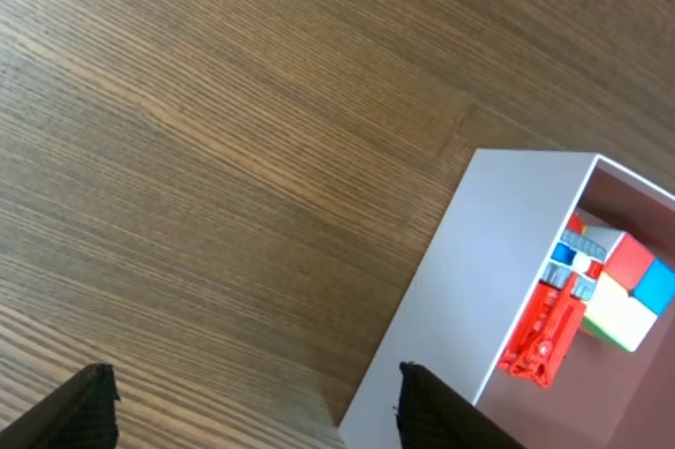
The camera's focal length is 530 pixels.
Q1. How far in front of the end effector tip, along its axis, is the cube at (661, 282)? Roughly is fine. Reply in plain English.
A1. The forward offset of the cube at (661, 282) from the gripper's fingertips along the tool axis is 0.17 m.

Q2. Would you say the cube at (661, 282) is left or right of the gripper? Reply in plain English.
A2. With the gripper as reference, the cube at (661, 282) sits to the right.

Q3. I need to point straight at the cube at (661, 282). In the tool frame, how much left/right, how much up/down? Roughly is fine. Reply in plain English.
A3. Aligning the claw with the cube at (661, 282) in the gripper frame takes 0.22 m right and 0.09 m down.

